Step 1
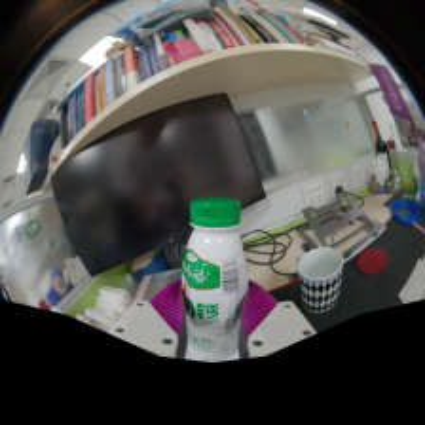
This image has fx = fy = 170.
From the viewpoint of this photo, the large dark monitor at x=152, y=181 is 37.3 centimeters away.
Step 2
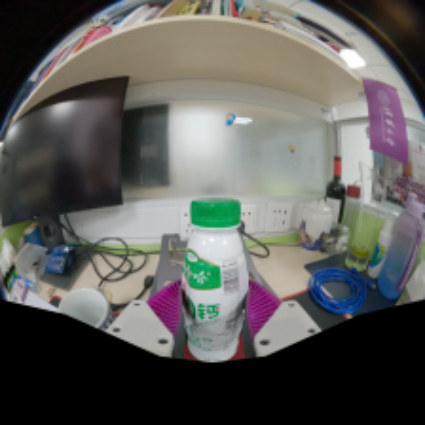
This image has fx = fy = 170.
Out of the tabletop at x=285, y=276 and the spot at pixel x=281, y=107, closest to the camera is the tabletop at x=285, y=276.
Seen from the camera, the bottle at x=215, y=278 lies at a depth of 9.9 centimeters.
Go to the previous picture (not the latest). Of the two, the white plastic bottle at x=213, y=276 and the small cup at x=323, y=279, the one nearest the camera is the white plastic bottle.
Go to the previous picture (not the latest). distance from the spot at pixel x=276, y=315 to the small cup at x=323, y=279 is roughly 16.0 centimeters
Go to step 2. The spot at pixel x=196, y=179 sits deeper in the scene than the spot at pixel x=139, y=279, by 10.4 centimeters.
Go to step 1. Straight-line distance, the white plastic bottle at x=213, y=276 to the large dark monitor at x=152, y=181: 32.9 centimeters.
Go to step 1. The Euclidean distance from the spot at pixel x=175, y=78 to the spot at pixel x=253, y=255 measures 50.5 centimeters.
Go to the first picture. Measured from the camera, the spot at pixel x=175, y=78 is 23.5 centimeters away.
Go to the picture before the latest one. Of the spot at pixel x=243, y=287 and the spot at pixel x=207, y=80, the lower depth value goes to the spot at pixel x=243, y=287.
